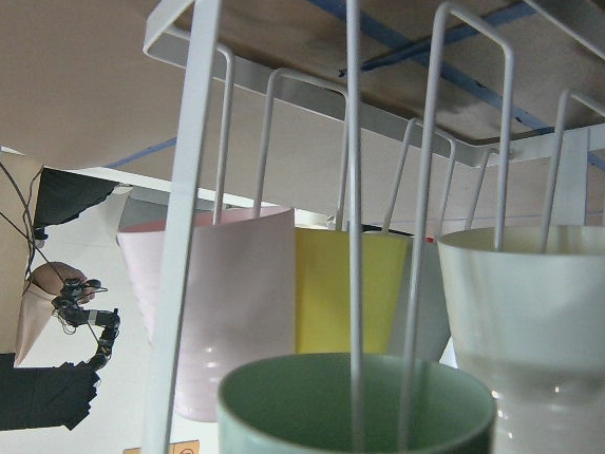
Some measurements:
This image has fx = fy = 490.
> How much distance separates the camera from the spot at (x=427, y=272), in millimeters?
~275 millimeters.
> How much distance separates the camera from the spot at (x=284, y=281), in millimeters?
~200 millimeters.
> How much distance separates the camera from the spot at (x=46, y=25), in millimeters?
~219 millimeters.
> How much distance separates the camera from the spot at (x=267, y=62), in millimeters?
~236 millimeters.
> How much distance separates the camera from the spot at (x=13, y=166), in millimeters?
~1025 millimeters.
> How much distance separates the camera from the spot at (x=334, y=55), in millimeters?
~221 millimeters.
